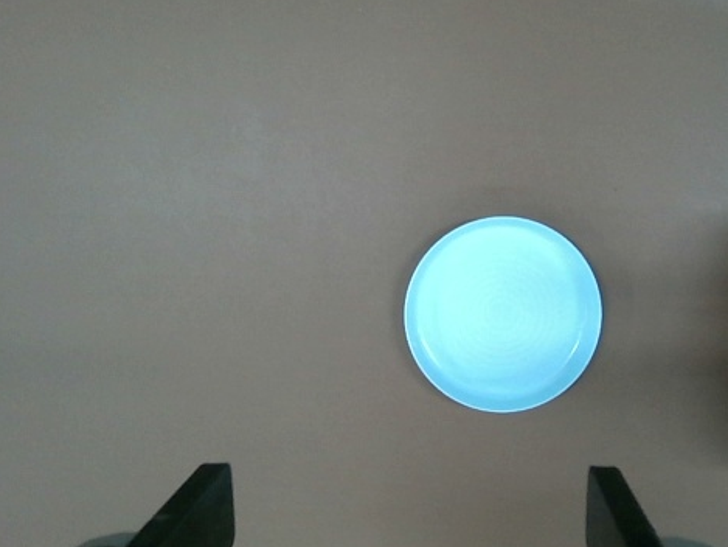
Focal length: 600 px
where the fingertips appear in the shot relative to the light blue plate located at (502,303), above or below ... below
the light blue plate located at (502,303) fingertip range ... 0.422 metres
